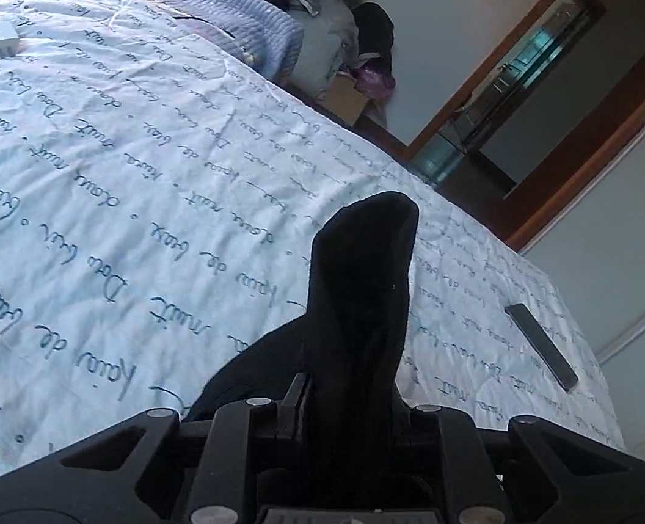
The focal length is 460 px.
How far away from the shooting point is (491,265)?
2.366ft

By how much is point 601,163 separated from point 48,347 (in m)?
1.762

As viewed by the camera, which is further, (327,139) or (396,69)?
(396,69)

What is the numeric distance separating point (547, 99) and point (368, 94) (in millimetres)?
2343

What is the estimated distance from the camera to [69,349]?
0.239 metres

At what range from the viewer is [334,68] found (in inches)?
80.46

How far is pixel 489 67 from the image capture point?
2.321 meters

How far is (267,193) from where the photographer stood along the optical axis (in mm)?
478

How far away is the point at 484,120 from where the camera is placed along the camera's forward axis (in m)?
4.051

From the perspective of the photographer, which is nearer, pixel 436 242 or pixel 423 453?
pixel 423 453

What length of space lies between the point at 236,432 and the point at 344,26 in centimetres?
217.0

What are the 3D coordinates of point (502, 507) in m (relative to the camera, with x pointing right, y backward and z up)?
(0.028, -0.059, -0.038)

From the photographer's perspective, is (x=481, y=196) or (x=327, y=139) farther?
(x=481, y=196)

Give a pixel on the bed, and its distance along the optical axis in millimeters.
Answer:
(51, 175), 311 millimeters

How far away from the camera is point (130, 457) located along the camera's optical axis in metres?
0.073

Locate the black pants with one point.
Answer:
(362, 297)

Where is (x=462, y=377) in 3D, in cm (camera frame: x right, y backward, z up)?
(14.7, -45.3, -12.1)

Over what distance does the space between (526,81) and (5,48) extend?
4.321m

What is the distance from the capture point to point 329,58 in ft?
6.424

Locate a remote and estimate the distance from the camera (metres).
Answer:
(542,346), 0.623 metres

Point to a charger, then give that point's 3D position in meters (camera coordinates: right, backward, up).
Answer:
(0, 39), at (-0.361, -0.364, 0.248)
